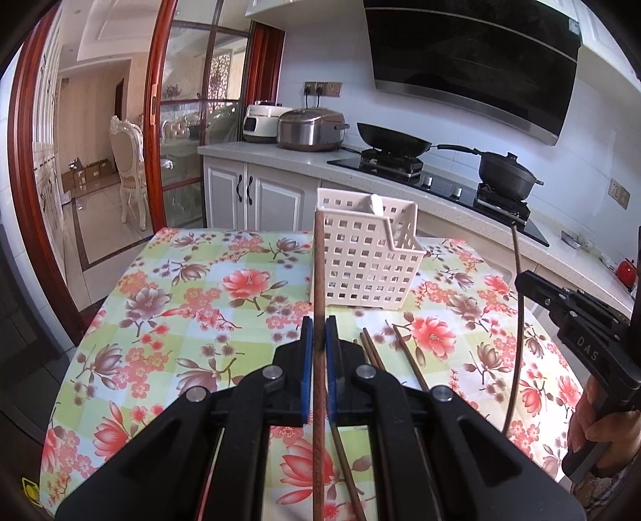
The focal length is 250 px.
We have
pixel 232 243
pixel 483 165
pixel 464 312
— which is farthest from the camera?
pixel 483 165

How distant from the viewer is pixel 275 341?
11.44 inches

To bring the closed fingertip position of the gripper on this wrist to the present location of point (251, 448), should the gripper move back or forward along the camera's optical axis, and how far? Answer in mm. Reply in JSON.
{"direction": "back", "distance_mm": 88}

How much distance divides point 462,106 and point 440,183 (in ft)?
1.382

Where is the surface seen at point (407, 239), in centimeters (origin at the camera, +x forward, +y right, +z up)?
(34.8, 13.0, 3.5)

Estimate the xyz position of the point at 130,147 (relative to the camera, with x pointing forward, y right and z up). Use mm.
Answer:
(1477, -1625, 992)

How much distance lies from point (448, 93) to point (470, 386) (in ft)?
3.631

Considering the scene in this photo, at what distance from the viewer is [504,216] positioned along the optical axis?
0.644 meters

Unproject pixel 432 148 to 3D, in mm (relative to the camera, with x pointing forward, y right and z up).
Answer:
(1032, 554, 563)

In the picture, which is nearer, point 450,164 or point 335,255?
point 335,255

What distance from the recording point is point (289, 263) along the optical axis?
1.436ft

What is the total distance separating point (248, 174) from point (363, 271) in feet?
2.810

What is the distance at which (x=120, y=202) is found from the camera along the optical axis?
7.933 feet

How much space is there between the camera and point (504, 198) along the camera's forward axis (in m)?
0.651

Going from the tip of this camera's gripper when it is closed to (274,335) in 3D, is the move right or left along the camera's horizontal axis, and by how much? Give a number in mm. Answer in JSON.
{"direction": "left", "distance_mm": 56}

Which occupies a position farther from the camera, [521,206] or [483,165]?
[483,165]

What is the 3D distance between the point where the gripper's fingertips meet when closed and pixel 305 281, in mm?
269

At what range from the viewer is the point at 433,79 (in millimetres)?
763

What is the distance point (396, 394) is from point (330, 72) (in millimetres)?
1557

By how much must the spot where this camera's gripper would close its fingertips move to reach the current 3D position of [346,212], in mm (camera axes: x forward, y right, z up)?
(141, 30, 92)

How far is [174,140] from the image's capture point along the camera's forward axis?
1.089 meters

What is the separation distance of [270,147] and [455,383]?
3.846 ft

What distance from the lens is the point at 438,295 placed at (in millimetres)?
406

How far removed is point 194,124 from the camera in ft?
3.759

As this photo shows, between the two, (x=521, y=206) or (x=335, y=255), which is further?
(x=521, y=206)

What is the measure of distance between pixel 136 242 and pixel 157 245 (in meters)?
1.808

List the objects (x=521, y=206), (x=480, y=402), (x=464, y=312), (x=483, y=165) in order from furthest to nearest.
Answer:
(x=483, y=165) > (x=521, y=206) > (x=464, y=312) > (x=480, y=402)
